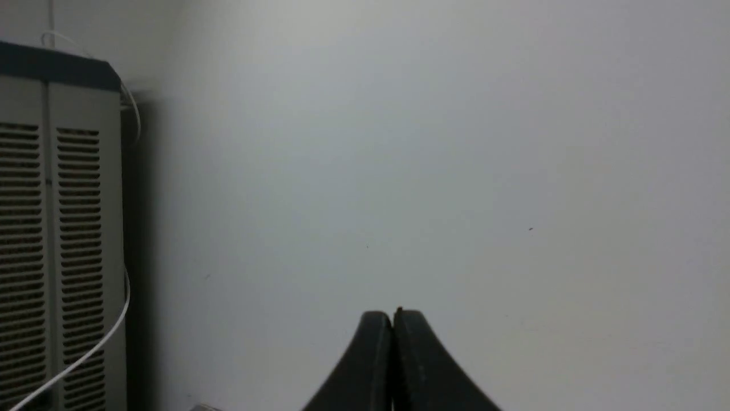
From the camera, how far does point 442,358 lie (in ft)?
0.302

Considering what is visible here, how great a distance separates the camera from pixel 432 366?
3.48 inches

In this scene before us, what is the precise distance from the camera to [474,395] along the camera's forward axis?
3.15 inches
